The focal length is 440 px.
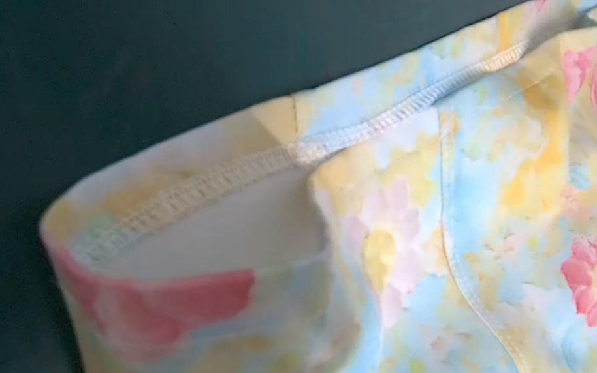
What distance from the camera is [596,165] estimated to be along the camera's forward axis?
24.1 cm

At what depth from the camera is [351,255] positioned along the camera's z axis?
0.422ft

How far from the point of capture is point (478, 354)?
16.7 centimetres

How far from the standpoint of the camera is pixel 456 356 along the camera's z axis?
160 mm

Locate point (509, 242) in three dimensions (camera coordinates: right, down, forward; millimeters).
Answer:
(84, 23, 189)

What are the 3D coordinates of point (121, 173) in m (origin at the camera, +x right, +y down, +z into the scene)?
(-0.038, -0.003, 0.091)

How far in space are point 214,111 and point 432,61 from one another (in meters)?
0.089

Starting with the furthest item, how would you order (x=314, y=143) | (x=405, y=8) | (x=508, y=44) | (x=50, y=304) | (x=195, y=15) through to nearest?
(x=508, y=44) → (x=405, y=8) → (x=314, y=143) → (x=195, y=15) → (x=50, y=304)

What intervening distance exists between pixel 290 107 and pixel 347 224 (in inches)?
1.39

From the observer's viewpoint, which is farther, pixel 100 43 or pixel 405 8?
pixel 405 8

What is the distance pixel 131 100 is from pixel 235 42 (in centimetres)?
3.0

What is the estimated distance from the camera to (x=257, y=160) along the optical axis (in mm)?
114

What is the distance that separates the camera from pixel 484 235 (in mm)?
179

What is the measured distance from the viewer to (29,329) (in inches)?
3.08

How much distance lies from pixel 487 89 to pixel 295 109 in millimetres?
91

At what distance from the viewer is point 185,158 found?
0.331ft

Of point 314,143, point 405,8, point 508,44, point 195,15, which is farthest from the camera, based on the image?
point 508,44

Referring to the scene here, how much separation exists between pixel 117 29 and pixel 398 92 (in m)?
0.092

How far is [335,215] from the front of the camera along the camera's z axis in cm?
12.6

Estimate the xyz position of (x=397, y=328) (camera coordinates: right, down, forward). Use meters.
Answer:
(0.032, 0.045, 0.147)

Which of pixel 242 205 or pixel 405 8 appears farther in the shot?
pixel 405 8
